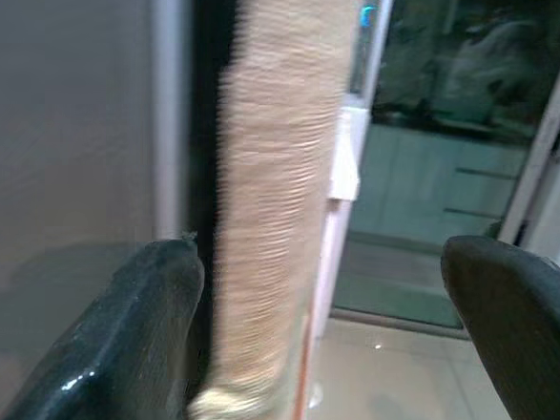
- Relative to the camera, is pixel (388, 32) nearer than pixel (222, 145)? (yes/no)
- No
- Which one's further back, pixel (512, 238) or pixel (197, 284)?
- Pixel (512, 238)
- What's the distance to pixel (223, 15) from the camera position?
- 3.6 inches
- At what distance from the camera does pixel (187, 96) appear?
- 3.9 inches
- Tell me the distance from the viewpoint to pixel (296, 210).
- 4.5 inches
